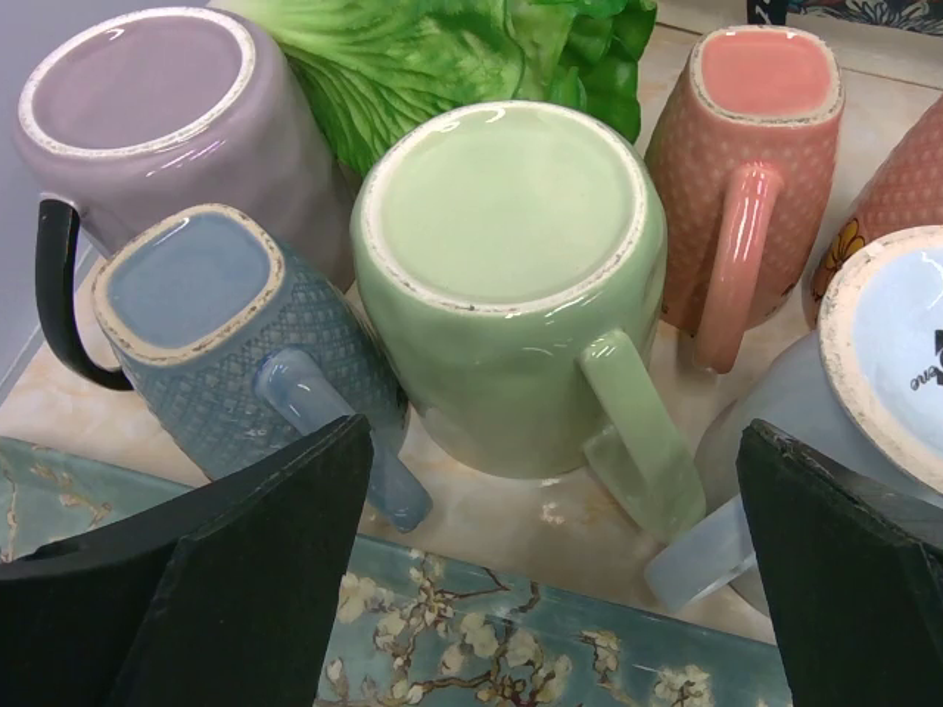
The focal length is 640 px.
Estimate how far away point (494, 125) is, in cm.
17.2
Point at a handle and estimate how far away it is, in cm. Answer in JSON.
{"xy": [58, 214], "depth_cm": 18.0}
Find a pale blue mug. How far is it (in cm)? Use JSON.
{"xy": [249, 354], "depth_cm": 14.8}
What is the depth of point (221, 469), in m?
0.173
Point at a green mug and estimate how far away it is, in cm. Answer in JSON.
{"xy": [509, 231], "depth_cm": 15.5}
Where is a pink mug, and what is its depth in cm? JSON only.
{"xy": [743, 143], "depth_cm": 17.3}
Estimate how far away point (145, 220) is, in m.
0.183
